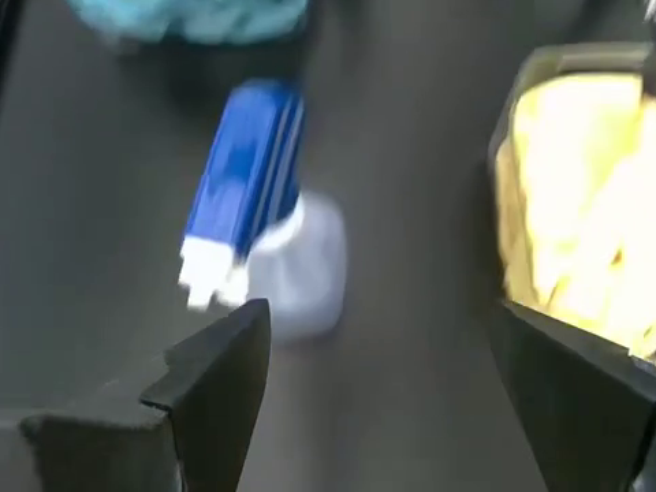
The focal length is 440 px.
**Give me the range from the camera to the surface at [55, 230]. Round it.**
0.44 metres

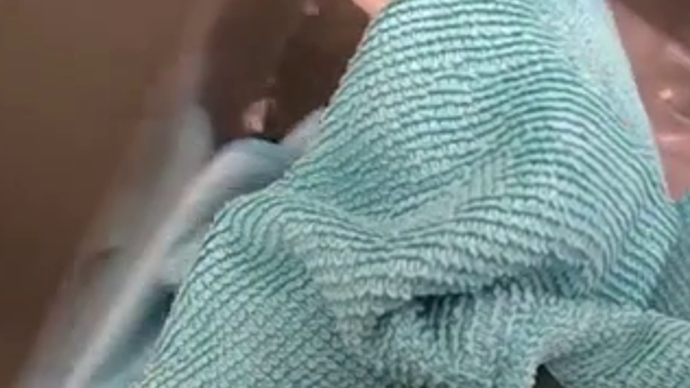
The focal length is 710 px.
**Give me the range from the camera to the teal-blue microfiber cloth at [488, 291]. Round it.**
0.09 metres

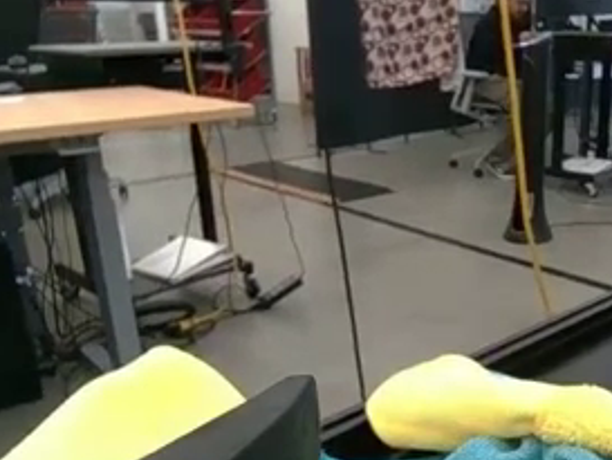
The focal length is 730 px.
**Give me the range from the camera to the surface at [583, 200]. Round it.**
3.97 metres

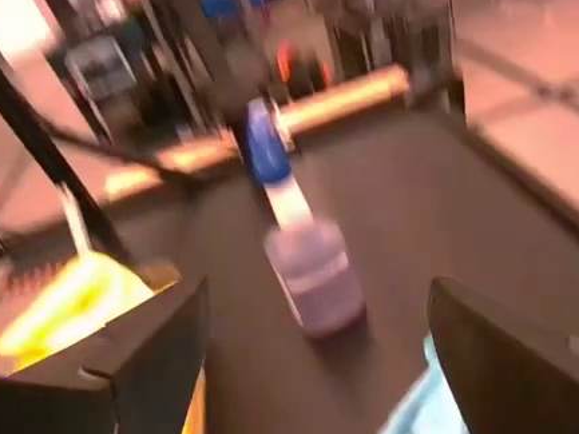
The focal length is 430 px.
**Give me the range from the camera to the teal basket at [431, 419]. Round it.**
0.34 metres

